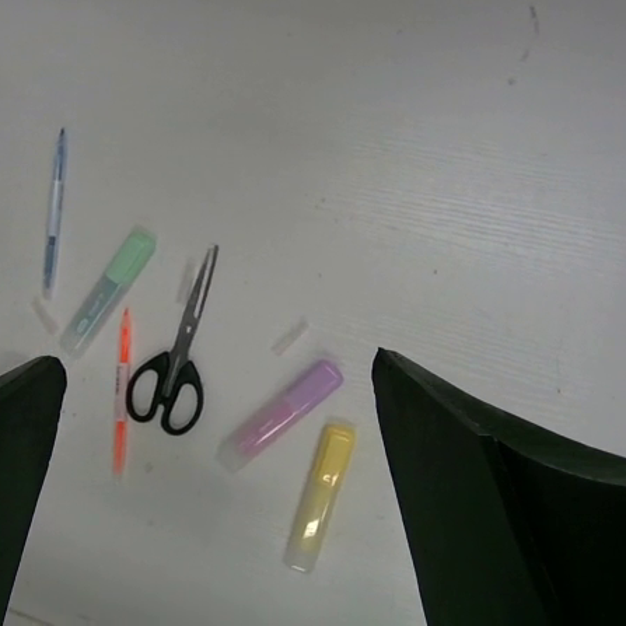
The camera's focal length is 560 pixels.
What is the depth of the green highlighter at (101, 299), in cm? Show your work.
Real span ~ 12.5 cm
Opposite edges: (66, 350), (149, 232)
Apparent span = sqrt((149 - 66)**2 + (350 - 232)**2) = 144 px
Distance = focal length * real span / apparent span = 560 * 12.5 / 144 = 48.6 cm
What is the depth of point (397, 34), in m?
0.427
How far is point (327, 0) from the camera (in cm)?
43.7
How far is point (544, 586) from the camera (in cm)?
6.7
